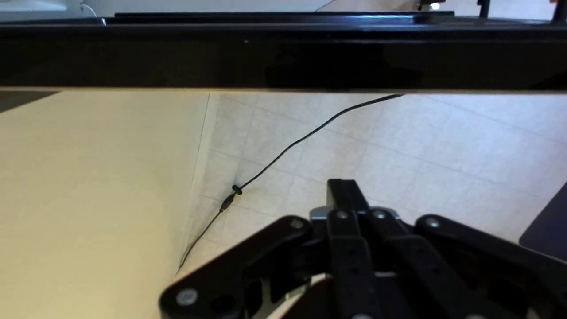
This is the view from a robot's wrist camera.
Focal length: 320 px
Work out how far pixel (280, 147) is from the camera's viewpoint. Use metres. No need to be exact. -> Along the camera's viewing axis, pixel (280, 147) is 1.4 m out.
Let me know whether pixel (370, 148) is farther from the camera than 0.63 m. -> Yes.
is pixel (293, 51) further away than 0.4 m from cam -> No.
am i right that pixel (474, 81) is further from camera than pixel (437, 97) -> No.
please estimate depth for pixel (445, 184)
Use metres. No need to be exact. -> The distance from the camera to pixel (445, 184) comes out to 1.4 m.
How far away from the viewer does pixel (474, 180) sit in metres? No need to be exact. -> In camera coordinates, pixel (474, 180) has a depth of 1.4 m.
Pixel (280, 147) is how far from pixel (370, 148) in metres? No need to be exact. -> Going straight from pixel (370, 148) to pixel (280, 147) covers 0.4 m.
